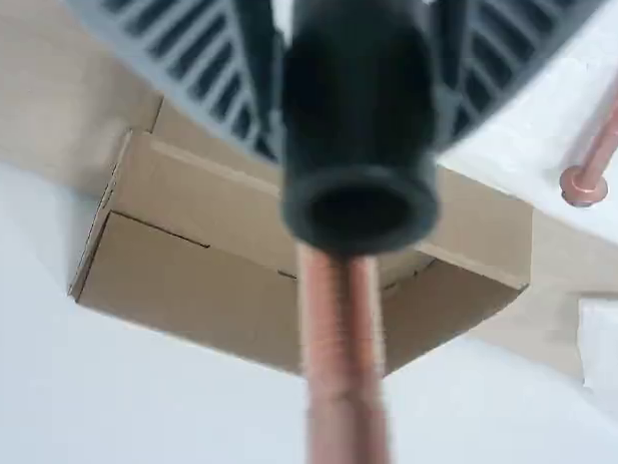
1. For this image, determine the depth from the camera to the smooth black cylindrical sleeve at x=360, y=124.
Maybe 9.3cm.
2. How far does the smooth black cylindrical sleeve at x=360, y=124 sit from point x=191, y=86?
I get 3.7cm.
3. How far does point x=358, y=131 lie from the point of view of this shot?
9.3cm from the camera.
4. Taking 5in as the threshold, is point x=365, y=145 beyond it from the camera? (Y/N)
N
